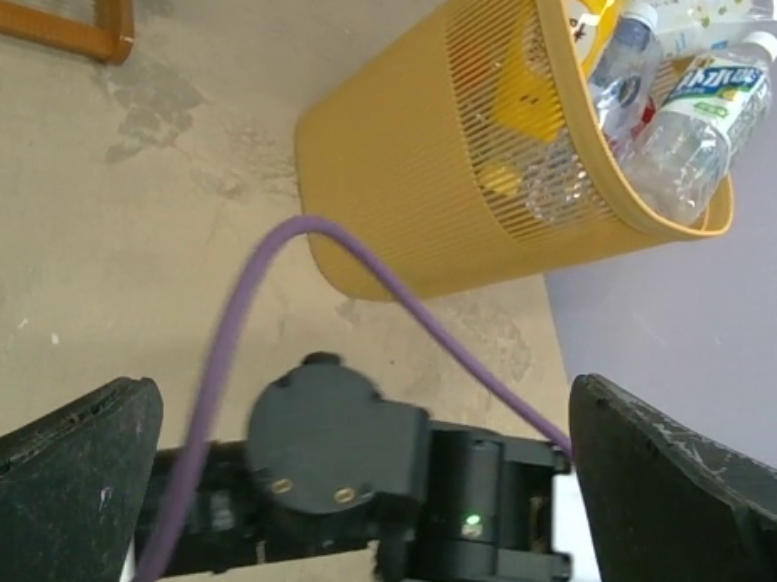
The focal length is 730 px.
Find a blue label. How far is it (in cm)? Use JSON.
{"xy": [707, 81], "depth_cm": 54.9}
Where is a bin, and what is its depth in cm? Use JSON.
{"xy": [415, 162], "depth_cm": 56.0}
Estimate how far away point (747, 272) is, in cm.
81.1
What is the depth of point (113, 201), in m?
0.532
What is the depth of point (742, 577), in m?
0.076
